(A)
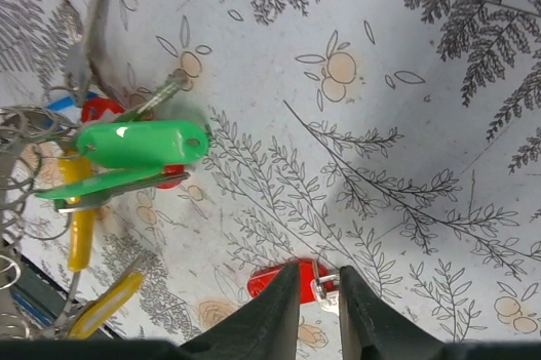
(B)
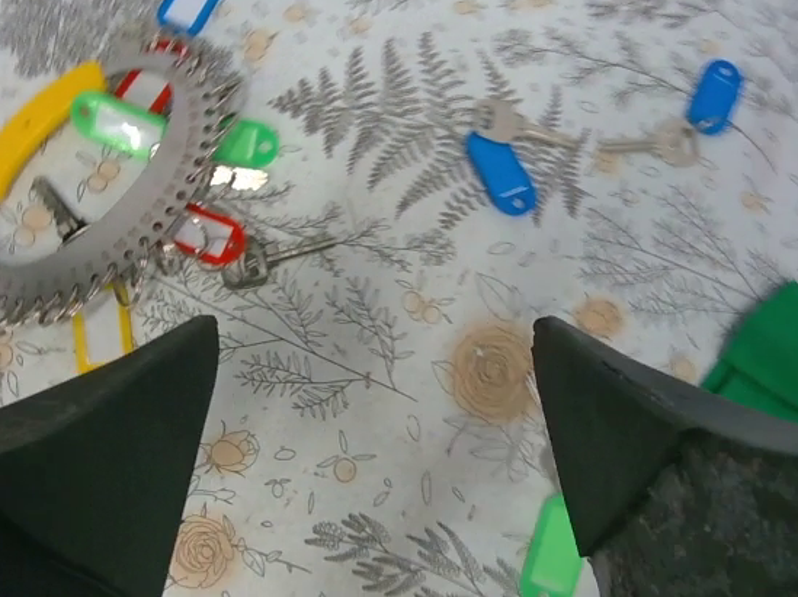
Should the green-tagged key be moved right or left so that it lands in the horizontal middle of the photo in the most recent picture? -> Left
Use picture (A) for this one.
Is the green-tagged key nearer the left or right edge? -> Left
